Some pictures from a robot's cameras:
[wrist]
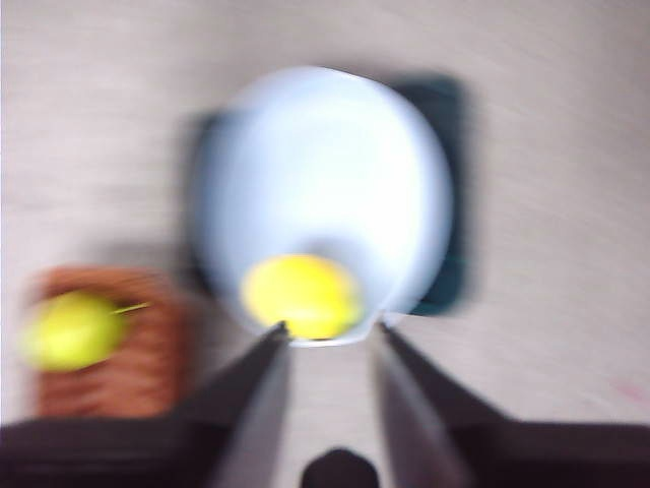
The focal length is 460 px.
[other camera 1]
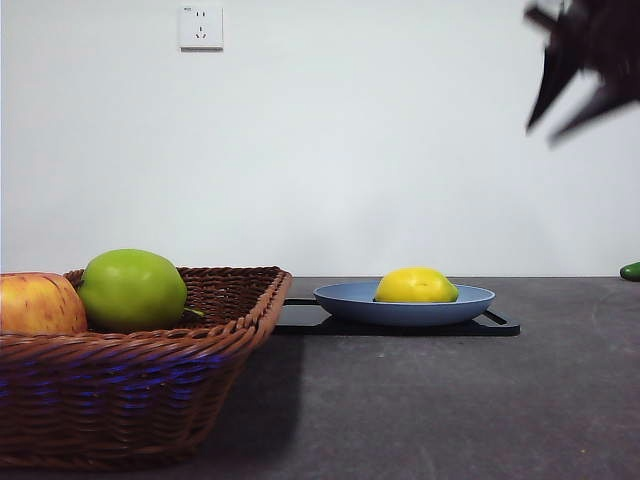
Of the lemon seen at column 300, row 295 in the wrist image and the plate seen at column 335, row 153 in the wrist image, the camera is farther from the plate.
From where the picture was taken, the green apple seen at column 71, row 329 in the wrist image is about 40.9 centimeters away.
